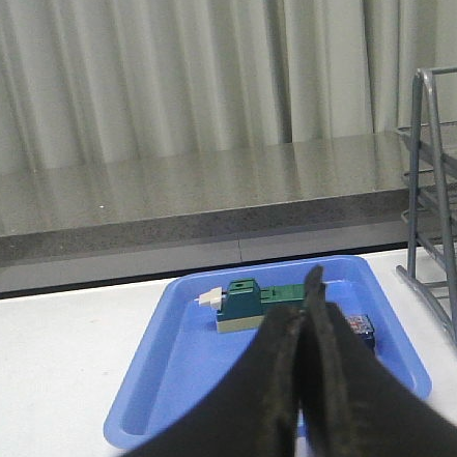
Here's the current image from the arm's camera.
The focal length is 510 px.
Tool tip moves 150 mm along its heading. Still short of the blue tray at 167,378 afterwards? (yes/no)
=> Yes
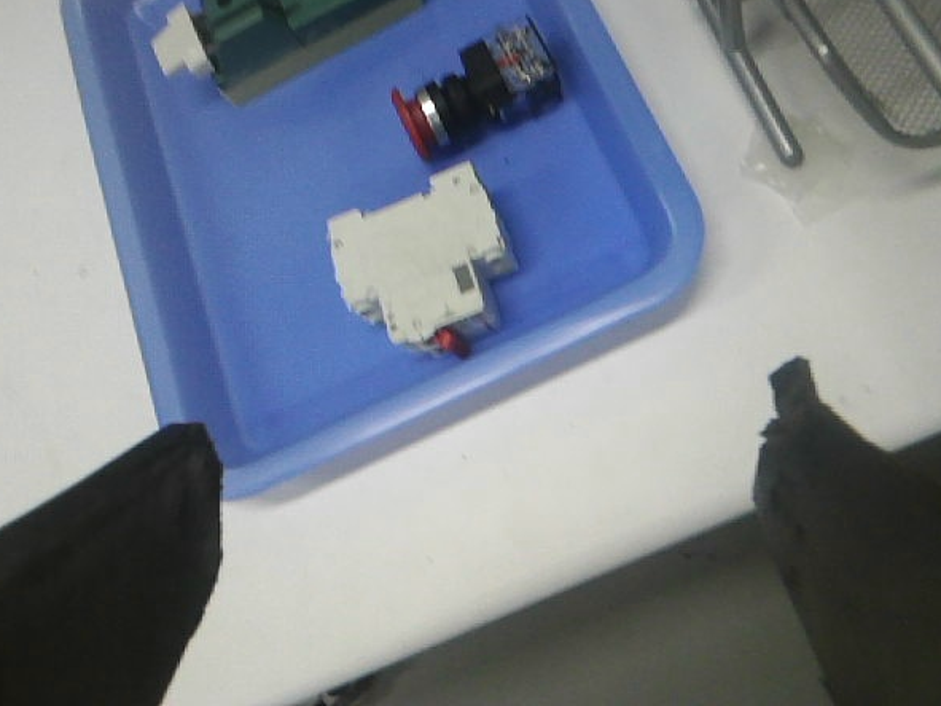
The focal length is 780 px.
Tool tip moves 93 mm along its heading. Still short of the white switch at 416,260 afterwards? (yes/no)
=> Yes
